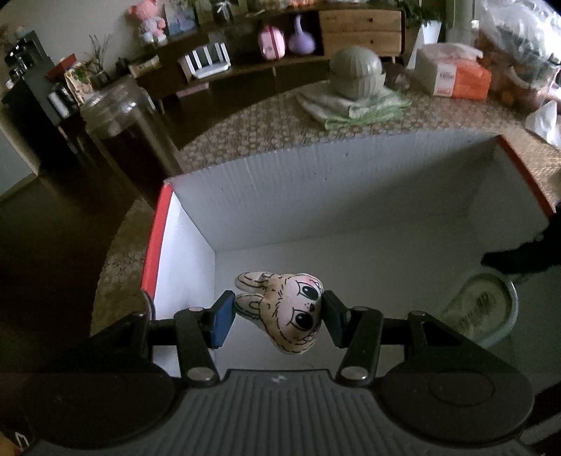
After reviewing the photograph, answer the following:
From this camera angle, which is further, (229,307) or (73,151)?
(73,151)

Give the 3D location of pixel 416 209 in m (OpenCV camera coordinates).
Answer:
(0.130, -0.023, 0.225)

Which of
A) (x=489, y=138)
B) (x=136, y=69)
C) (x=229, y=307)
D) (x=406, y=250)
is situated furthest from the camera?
(x=136, y=69)

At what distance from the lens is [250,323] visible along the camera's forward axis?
21.8cm

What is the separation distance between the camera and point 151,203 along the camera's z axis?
0.265 m

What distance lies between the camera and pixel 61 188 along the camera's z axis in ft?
4.862

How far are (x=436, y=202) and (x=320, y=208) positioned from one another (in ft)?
0.378

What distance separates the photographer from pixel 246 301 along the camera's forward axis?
0.141 m

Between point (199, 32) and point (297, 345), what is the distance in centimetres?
171.7

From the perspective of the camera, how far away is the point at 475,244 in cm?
21.0

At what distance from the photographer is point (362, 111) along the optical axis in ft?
1.127

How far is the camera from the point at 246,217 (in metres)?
0.220

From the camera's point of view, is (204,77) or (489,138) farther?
(204,77)

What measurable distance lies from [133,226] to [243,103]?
4.300 feet

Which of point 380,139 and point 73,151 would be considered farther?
point 73,151

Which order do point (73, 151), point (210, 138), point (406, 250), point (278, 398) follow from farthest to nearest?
point (73, 151)
point (210, 138)
point (406, 250)
point (278, 398)

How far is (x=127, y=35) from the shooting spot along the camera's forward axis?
1.209 m

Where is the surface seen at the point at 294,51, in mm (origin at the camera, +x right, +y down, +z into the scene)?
(94, -1083, 1287)

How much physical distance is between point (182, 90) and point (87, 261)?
3.865 ft

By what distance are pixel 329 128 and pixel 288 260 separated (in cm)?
21.1

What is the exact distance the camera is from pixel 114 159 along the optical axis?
0.672 ft

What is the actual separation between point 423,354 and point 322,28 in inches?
62.44

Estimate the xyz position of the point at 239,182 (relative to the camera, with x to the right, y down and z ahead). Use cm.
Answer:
(-2.9, -3.8, 18.8)
